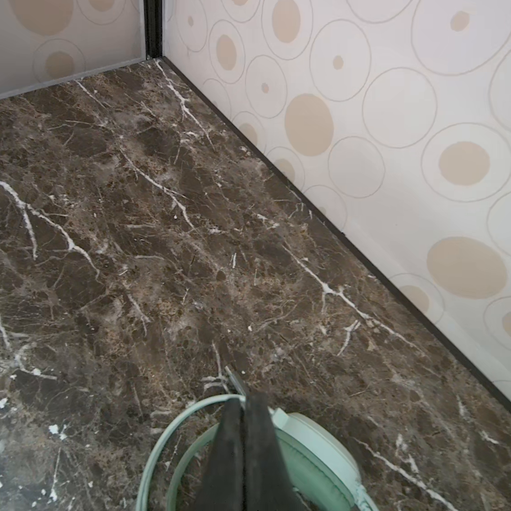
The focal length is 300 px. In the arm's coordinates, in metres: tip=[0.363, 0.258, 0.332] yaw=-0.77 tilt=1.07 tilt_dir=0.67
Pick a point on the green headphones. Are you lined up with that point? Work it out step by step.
Green headphones: pixel (314, 448)
Going straight down, the gripper lands at: (177, 441)
Error right in the picture: about 0.126 m
Error up in the picture: about -0.008 m
Picture right, in the arm's axes = (cos(yaw), sin(yaw)) = (cos(-0.77), sin(-0.77)) = (0.718, -0.696)
Picture up, in the arm's axes = (-sin(yaw), cos(yaw)) = (0.696, 0.718)
Move = error right * picture right + error up * picture up = 0.126 * (0.718, -0.696) + (-0.008) * (0.696, 0.718) = (0.085, -0.093) m
Goal = tip + move = (0.363, 0.258) + (0.085, -0.093) = (0.448, 0.165) m
Length of the move = sqrt(0.085^2 + (-0.093)^2) = 0.126 m
Lined up (within 0.02 m)? 0.126 >= 0.02, so no
